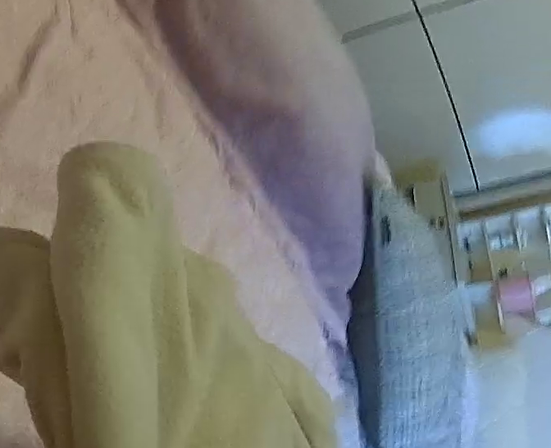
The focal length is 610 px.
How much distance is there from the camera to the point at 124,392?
0.319ft

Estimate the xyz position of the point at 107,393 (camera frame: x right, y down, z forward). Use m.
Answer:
(-0.027, 0.028, 0.096)

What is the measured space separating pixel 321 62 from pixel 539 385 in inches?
60.56

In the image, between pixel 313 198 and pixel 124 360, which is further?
pixel 313 198

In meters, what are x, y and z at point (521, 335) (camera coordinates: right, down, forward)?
(0.848, 0.334, 1.950)

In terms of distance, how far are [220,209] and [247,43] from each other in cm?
16.8

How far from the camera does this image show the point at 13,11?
381mm

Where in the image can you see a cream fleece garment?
(126, 336)

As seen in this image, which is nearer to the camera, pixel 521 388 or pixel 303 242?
pixel 303 242

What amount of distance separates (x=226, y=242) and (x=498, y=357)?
146.3 cm

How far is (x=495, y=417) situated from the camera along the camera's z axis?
160.3 cm

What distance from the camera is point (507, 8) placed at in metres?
1.954

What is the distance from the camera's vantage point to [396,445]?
807 mm

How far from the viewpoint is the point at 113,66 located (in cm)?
47.7

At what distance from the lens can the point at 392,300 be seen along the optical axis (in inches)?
30.72

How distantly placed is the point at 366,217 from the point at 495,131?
1.712 meters

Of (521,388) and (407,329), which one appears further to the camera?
(521,388)

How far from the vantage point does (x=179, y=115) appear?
56.0cm
